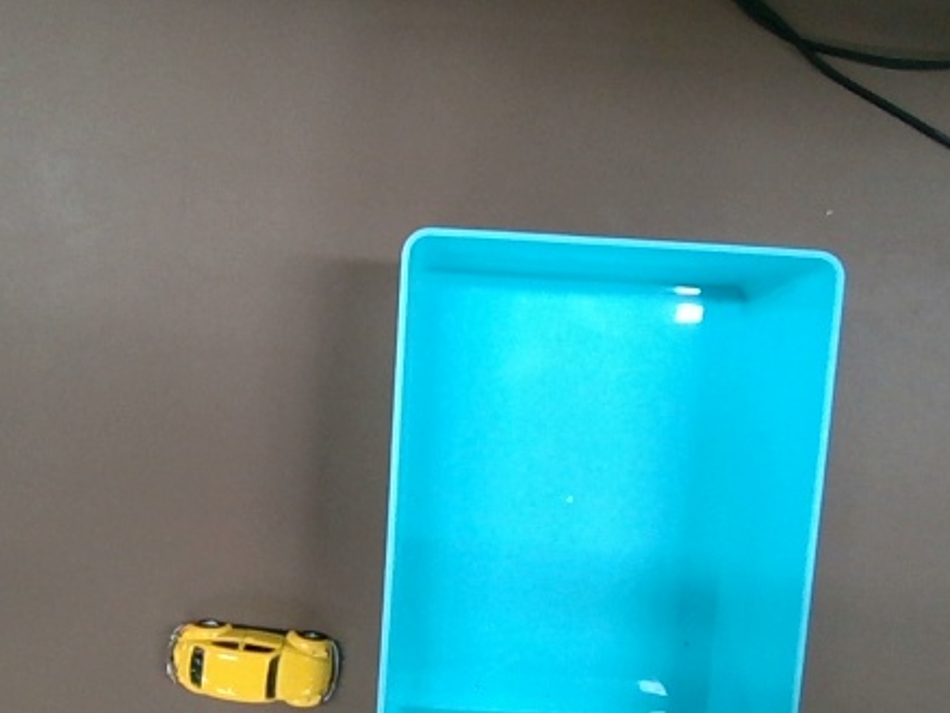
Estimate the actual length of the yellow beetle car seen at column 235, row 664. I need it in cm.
11.4 cm end to end.

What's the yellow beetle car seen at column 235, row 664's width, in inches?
My estimate is 1.9 in.

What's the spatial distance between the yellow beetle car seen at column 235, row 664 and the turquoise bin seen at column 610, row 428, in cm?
I'd say 29.2 cm.

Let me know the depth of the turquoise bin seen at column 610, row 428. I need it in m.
It's about 0.561 m away.

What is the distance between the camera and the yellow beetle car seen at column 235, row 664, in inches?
That's 21.4 in.

